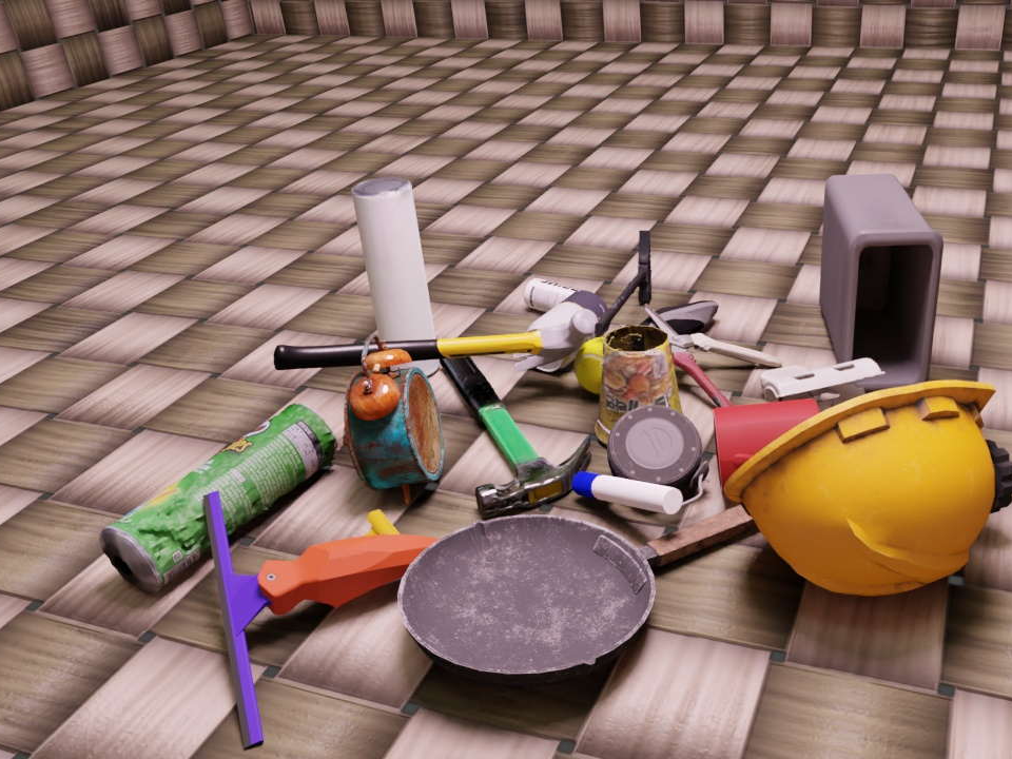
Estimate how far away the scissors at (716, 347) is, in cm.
110.7
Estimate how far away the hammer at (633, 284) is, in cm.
115.1
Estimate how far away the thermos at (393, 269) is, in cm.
111.6
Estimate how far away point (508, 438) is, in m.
1.030
